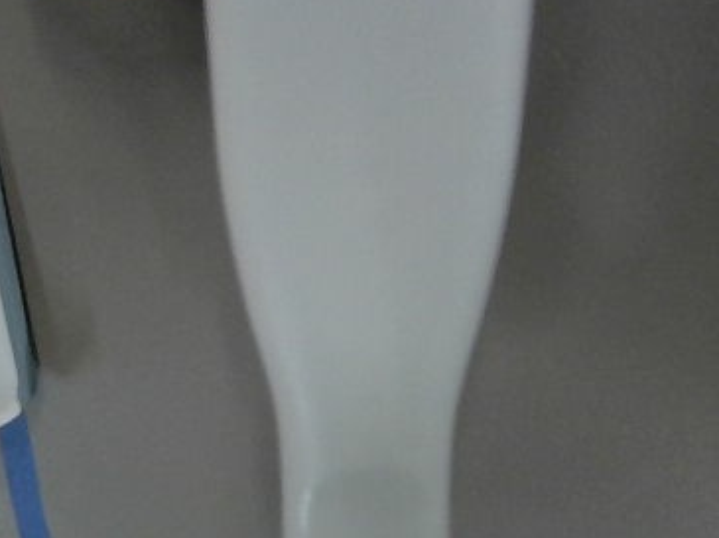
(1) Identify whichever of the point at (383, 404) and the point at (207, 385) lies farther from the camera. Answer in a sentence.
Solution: Given the point at (383, 404) and the point at (207, 385), the farther one from the lens is the point at (207, 385).
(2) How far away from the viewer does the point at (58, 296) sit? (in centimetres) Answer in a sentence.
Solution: The point at (58, 296) lies at roughly 20.6 cm from the camera.
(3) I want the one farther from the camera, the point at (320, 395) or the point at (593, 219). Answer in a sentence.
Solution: In terms of distance to the camera, between the point at (320, 395) and the point at (593, 219) the larger belongs to the point at (593, 219).
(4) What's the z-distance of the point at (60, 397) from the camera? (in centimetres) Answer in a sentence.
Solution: The z-distance from the camera to the point at (60, 397) is 21.6 cm.
